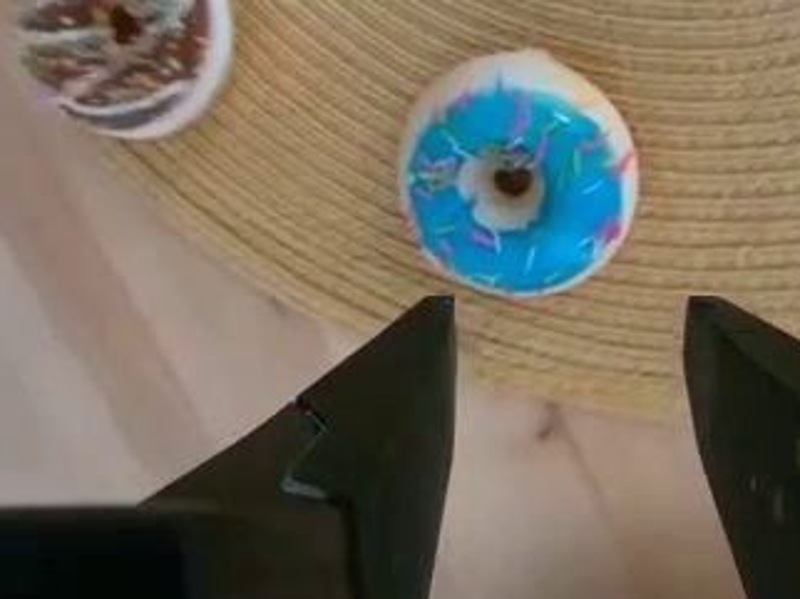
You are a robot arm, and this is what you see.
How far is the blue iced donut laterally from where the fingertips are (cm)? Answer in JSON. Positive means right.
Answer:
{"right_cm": -0.9}
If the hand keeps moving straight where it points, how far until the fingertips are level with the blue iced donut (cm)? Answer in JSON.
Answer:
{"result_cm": 5.7}
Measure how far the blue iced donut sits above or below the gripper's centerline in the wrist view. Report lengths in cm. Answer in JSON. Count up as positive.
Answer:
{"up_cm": 0.8}
